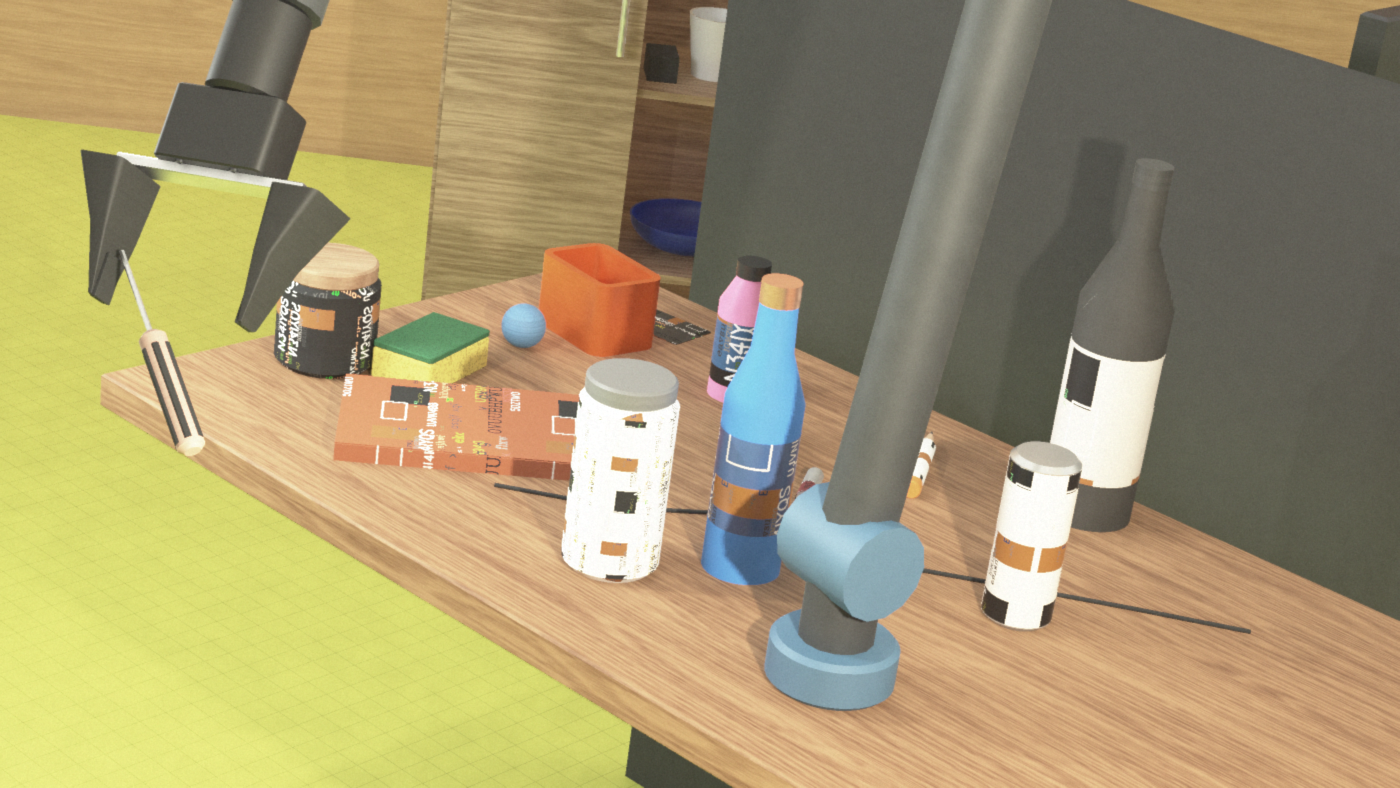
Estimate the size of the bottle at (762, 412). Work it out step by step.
True span: about 23.7 cm
Edges: (737, 583), (783, 274)
Apparent span = sqrt((783 - 737)^2 + (583 - 274)^2) = 312 px
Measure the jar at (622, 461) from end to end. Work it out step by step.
True span: about 16.3 cm
Edges: (608, 581), (634, 359)
Apparent span = sqrt((634 - 608)^2 + (581 - 359)^2) = 224 px
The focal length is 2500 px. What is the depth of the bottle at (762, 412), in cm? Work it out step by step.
Distance from the camera = focal length * true span / apparent span = 2500 * 23.7 / 312 = 189.9 cm
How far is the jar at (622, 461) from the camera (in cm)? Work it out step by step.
Distance from the camera = focal length * true span / apparent span = 2500 * 16.3 / 224 = 181.9 cm
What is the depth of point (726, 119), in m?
2.532
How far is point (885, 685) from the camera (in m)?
1.709
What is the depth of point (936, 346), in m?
1.633
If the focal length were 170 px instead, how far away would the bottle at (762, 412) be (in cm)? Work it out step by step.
Distance from the camera = focal length * true span / apparent span = 170 * 23.7 / 312 = 12.9 cm
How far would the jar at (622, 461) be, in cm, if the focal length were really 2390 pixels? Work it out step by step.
Distance from the camera = focal length * true span / apparent span = 2390 * 16.3 / 224 = 173.9 cm
